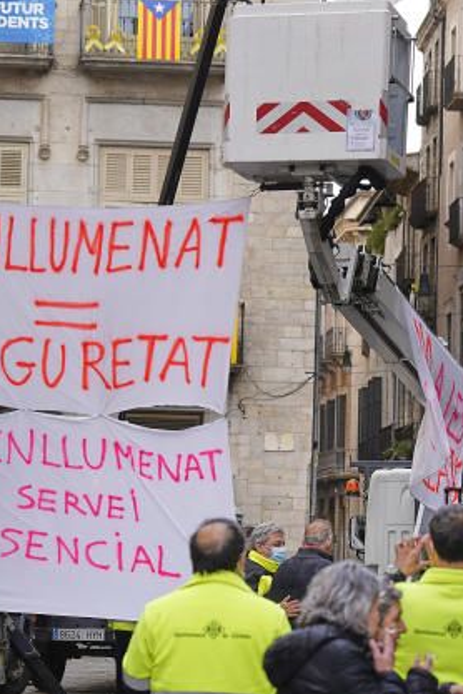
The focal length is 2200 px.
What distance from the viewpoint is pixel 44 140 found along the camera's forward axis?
34349 mm

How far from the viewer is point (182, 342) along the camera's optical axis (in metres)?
9.91

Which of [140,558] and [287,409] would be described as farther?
[287,409]

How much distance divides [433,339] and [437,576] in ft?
24.1

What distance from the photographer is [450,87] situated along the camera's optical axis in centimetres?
5395

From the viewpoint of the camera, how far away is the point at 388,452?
58798 millimetres

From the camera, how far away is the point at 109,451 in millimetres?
9940

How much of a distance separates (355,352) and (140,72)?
41.7 metres

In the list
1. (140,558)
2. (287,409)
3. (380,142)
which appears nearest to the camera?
(140,558)

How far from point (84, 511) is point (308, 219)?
3.28 meters

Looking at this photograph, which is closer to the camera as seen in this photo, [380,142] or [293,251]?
[380,142]

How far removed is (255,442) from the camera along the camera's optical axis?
3360 centimetres

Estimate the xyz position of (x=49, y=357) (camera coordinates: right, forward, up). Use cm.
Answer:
(-84, 1017, -5)

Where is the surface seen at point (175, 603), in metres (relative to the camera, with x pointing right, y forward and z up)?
(-0.18, 7.17, -0.83)

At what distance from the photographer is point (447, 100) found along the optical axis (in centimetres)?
5366

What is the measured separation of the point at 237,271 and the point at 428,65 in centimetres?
5137

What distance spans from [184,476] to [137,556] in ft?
1.35

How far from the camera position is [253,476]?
33.6 metres

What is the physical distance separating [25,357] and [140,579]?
47.6 inches

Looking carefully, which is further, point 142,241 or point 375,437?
point 375,437

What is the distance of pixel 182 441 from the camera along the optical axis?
9779 mm

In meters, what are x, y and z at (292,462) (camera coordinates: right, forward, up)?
(0.93, 33.58, -1.77)

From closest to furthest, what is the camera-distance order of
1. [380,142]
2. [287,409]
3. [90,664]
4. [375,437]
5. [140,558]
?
[140,558] → [380,142] → [90,664] → [287,409] → [375,437]
